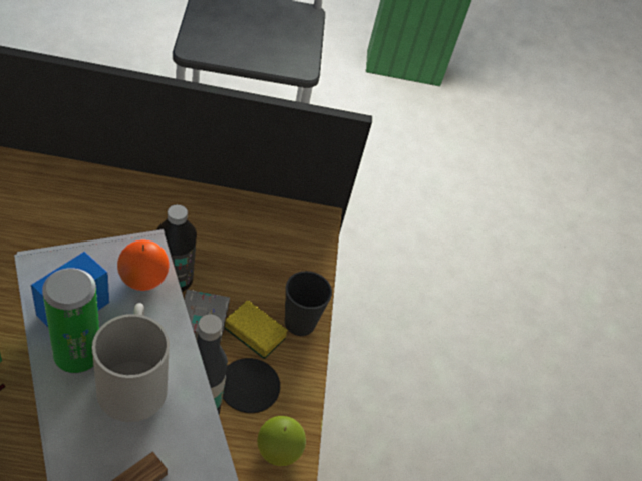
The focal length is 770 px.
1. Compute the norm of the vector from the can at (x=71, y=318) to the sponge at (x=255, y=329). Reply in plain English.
The can at (x=71, y=318) and the sponge at (x=255, y=329) sit about 1.6 feet from each other.
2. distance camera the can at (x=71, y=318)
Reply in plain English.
The distance from the camera to the can at (x=71, y=318) is 2.6 feet.
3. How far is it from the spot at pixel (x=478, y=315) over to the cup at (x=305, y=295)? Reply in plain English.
The straight-line distance between the spot at pixel (x=478, y=315) and the cup at (x=305, y=295) is 4.0 feet.
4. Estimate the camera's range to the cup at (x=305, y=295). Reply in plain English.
The distance from the camera to the cup at (x=305, y=295) is 4.2 feet.
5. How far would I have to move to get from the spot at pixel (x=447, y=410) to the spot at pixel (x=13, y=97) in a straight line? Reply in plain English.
The distance from the spot at pixel (x=447, y=410) to the spot at pixel (x=13, y=97) is 4.6 feet.
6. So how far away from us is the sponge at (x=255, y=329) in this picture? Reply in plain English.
The z-distance from the camera to the sponge at (x=255, y=329) is 4.1 feet.
